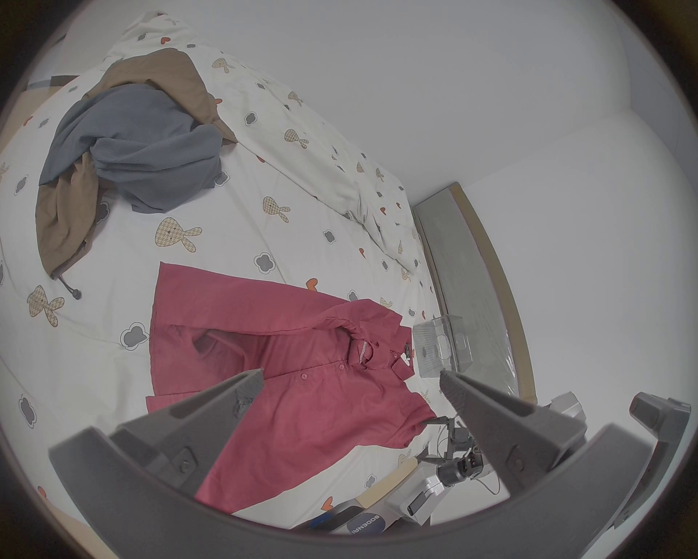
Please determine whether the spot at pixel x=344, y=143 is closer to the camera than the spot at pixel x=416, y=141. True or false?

True

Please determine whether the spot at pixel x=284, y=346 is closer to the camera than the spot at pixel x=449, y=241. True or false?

True

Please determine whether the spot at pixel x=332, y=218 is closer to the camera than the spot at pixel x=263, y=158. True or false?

False

